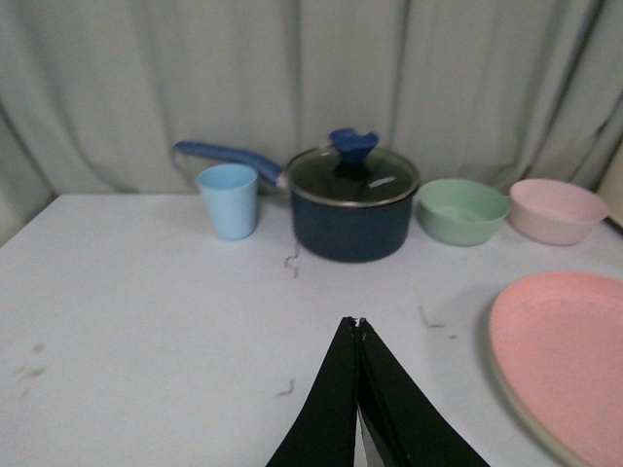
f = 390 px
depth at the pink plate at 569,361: 0.353 metres
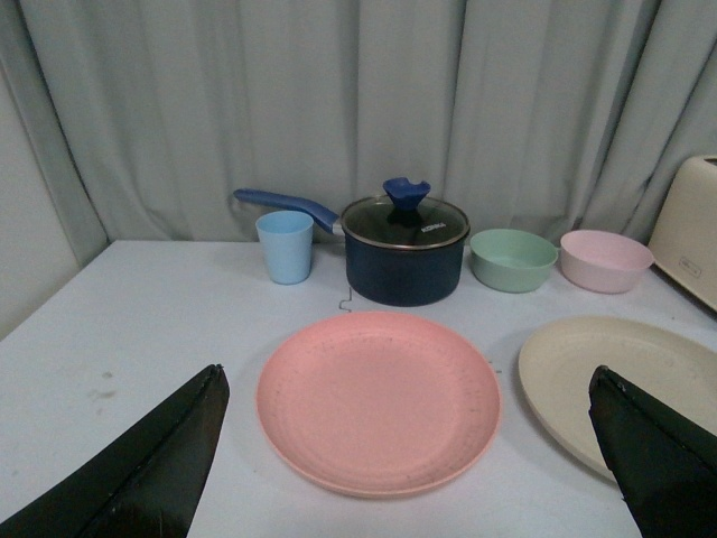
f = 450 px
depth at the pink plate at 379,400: 0.444 metres
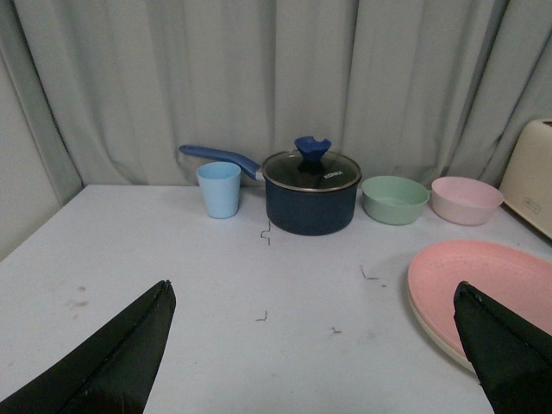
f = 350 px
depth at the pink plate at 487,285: 0.459 metres
